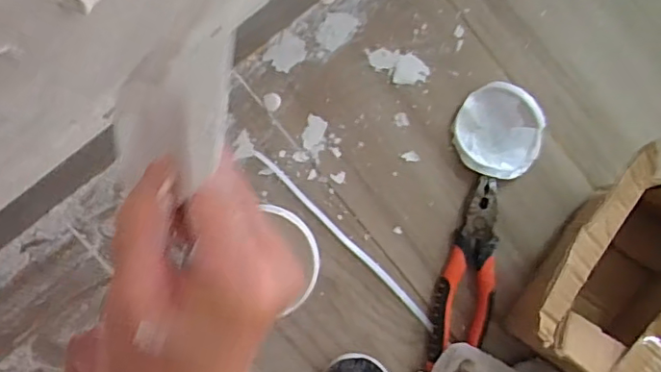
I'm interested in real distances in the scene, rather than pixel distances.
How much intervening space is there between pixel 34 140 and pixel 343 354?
31.5 centimetres

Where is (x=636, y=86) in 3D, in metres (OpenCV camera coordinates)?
(0.300, -0.098, 0.553)

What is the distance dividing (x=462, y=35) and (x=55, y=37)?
0.36 metres

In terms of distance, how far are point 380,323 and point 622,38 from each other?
14.24 inches

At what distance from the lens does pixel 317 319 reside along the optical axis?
0.54 meters

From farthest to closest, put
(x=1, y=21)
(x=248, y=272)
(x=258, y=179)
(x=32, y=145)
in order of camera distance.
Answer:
(x=258, y=179)
(x=32, y=145)
(x=1, y=21)
(x=248, y=272)

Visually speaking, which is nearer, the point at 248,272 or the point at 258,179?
the point at 248,272

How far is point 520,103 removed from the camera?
20.69 inches

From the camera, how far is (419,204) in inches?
21.52

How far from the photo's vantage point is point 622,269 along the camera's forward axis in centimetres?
58.1

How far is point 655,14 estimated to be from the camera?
545mm

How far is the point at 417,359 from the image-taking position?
53.9 cm

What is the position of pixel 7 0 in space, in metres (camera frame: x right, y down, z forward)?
(-0.135, -0.077, 0.251)

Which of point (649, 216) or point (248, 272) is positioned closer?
point (248, 272)

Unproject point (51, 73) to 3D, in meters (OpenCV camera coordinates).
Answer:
(-0.157, -0.063, 0.336)

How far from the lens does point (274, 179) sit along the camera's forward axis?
533 millimetres

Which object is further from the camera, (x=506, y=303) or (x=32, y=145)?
(x=506, y=303)

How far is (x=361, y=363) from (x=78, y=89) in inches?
12.71

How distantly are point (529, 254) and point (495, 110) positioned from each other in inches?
5.58

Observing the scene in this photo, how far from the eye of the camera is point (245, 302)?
8.11 inches

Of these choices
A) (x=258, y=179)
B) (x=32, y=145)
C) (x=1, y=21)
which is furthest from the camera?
(x=258, y=179)

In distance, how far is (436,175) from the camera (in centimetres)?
54.6

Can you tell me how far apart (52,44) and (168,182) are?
131 mm
